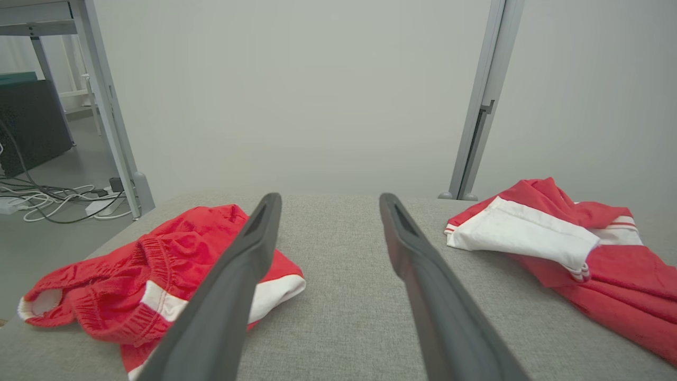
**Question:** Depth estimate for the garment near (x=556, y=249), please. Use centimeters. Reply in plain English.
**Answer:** In this image, the depth of the garment near (x=556, y=249) is roughly 22.6 cm.

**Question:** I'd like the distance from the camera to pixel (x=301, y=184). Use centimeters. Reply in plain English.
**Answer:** From where the picture was taken, pixel (x=301, y=184) is about 78.0 cm away.

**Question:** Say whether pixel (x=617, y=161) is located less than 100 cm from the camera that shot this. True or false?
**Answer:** true

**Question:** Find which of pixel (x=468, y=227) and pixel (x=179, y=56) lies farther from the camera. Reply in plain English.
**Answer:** Between pixel (x=468, y=227) and pixel (x=179, y=56), the object deeper in the scene is pixel (x=179, y=56).

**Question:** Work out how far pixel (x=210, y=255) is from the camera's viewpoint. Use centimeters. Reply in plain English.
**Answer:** The camera sees pixel (x=210, y=255) at a depth of 25.8 cm.

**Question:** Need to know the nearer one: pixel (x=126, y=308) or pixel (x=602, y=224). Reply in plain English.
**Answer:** Measured from the camera, the closer of pixel (x=126, y=308) and pixel (x=602, y=224) is pixel (x=126, y=308).

